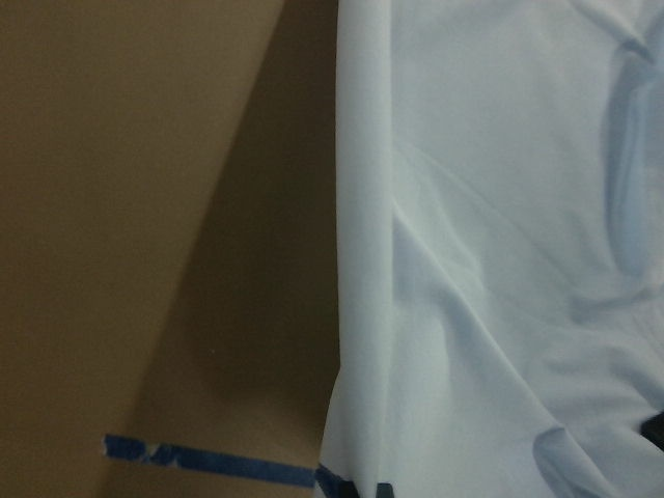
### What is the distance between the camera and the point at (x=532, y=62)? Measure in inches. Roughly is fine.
13 inches

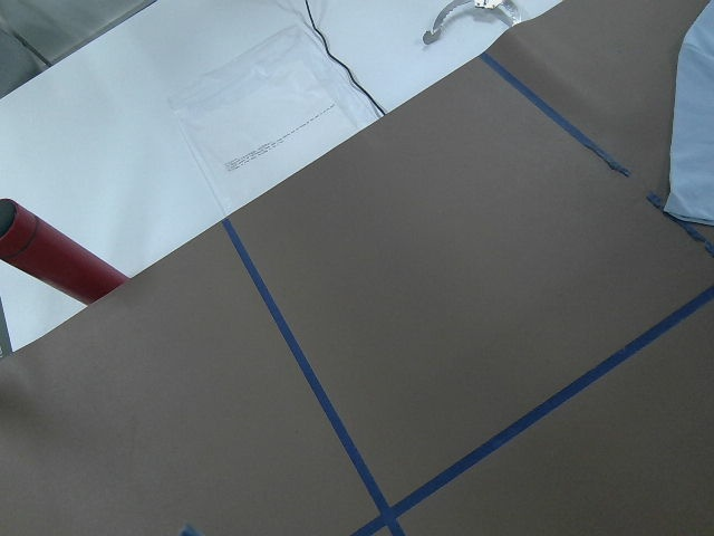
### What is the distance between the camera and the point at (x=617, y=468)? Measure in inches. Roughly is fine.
18 inches

